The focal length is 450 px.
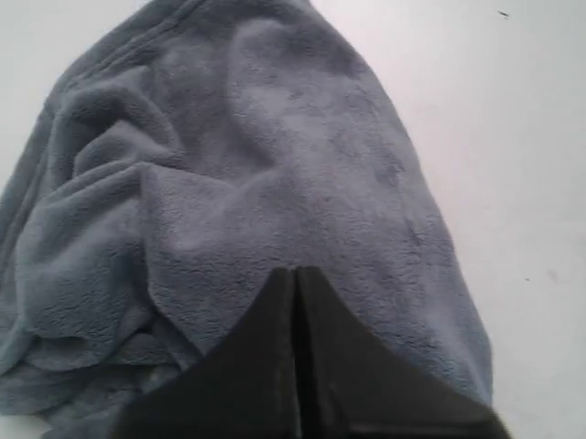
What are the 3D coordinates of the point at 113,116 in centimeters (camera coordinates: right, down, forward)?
(-10.9, -5.0, 27.6)

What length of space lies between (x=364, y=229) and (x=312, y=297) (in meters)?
0.11

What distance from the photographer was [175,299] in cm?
21.3

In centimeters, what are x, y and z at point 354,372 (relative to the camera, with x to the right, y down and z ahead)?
(0.9, 2.6, 6.7)

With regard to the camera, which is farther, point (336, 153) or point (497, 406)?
point (497, 406)

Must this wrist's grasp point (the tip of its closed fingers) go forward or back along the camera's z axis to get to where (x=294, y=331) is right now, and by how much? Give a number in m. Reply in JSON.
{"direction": "back", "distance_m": 0.020}

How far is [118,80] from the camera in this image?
281mm

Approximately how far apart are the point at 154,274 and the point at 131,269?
32 mm

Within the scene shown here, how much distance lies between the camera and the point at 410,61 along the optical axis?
1.026 feet

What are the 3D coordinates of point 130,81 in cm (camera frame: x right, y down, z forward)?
(-9.9, -7.2, 27.9)

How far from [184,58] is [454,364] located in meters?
0.23

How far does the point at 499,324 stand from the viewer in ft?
0.96

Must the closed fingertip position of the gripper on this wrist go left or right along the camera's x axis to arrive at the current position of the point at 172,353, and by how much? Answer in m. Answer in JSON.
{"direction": "left", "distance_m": 0.067}

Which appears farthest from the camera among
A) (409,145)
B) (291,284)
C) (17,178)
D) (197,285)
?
(17,178)

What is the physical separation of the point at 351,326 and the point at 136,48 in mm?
253

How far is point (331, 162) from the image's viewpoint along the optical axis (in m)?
0.23

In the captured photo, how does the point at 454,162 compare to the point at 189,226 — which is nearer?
the point at 189,226

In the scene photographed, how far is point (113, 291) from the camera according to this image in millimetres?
236

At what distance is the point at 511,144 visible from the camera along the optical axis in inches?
12.00

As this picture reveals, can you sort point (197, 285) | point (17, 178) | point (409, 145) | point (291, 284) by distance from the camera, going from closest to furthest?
point (291, 284)
point (197, 285)
point (409, 145)
point (17, 178)

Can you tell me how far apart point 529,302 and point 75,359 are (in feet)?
0.90

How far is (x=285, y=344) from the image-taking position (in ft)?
0.26

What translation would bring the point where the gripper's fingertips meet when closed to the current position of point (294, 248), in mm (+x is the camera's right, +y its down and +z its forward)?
(0, -9, 91)

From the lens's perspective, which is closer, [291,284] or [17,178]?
[291,284]

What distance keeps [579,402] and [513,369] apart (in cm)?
4.5

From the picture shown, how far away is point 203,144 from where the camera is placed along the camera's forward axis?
0.934 ft

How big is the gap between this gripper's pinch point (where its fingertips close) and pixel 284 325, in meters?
0.04
